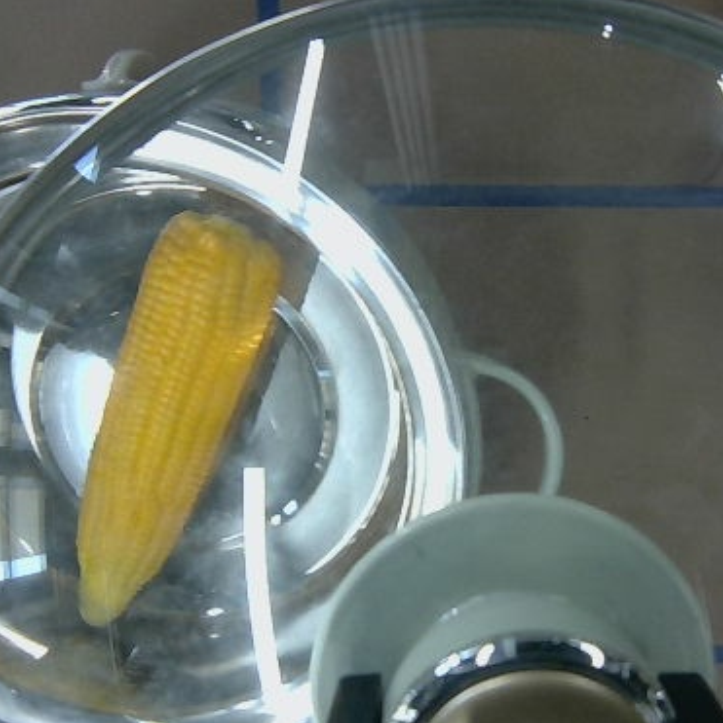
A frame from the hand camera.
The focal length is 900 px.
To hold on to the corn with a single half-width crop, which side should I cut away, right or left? Right
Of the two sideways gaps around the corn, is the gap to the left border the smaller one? Yes
